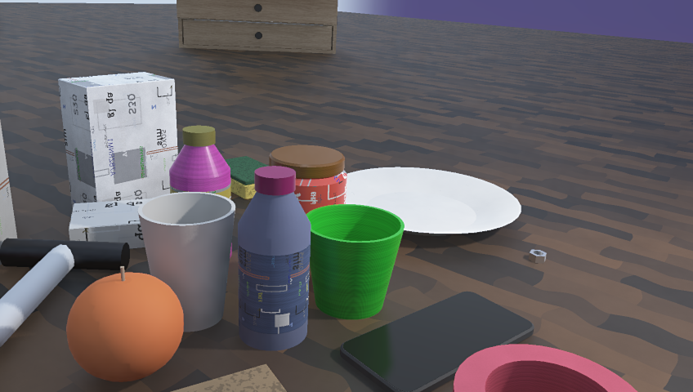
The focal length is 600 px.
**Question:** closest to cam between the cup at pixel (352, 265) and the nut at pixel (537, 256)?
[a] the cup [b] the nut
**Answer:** [a]

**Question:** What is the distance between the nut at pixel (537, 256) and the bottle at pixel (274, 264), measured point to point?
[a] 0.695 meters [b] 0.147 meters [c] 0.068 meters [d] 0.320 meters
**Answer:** [d]

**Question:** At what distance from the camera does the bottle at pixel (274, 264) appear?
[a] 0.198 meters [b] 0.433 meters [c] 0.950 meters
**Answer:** [b]

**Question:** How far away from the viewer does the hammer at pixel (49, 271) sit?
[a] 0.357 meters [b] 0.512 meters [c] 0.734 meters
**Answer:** [b]

